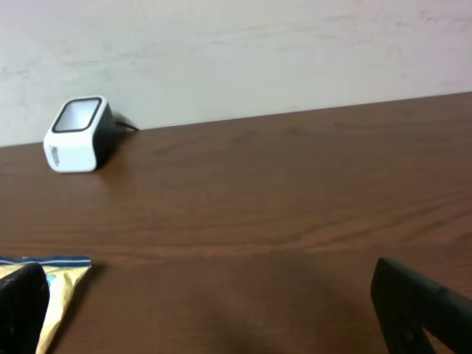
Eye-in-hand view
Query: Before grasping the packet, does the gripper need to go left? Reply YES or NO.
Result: YES
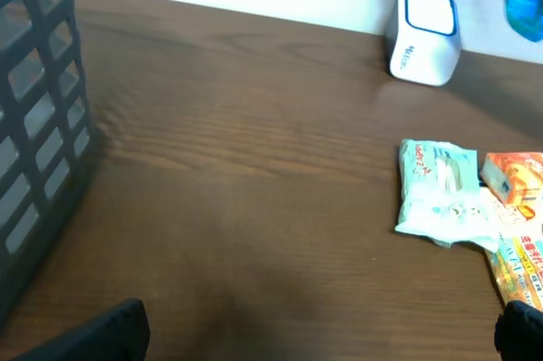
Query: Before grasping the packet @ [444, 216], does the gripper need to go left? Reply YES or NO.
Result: NO
